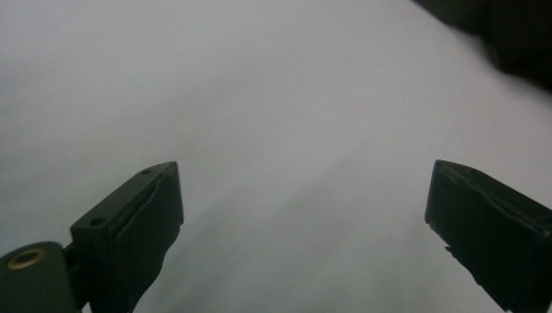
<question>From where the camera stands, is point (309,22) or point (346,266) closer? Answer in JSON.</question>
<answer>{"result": "point (346,266)"}</answer>
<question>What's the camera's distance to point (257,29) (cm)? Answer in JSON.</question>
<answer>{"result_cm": 18.6}</answer>
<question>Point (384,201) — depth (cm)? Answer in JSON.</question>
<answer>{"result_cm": 13.4}</answer>
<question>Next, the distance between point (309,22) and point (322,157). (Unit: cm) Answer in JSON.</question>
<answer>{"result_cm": 10.6}</answer>
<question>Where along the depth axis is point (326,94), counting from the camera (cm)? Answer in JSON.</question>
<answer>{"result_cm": 16.3}</answer>
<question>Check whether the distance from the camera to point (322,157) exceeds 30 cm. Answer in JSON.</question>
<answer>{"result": false}</answer>
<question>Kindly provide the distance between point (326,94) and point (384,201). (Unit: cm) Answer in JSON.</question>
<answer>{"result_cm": 6.8}</answer>
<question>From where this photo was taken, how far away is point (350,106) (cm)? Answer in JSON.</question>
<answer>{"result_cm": 16.1}</answer>
